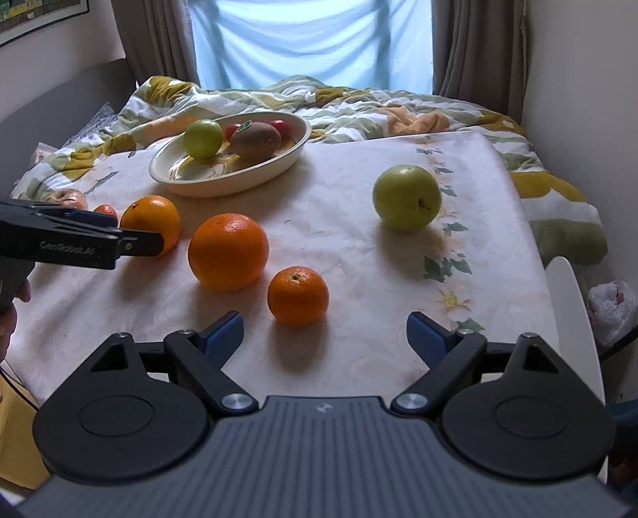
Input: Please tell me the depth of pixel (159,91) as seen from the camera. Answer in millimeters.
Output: 986 millimeters
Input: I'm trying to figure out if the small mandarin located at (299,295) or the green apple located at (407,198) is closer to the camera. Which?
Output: the small mandarin
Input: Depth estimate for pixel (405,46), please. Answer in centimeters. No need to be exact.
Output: 120 centimeters
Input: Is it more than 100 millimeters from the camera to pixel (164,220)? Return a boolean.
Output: true
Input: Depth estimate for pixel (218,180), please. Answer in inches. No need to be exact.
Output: 10 inches
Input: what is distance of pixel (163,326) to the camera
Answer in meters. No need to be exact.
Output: 0.18 meters
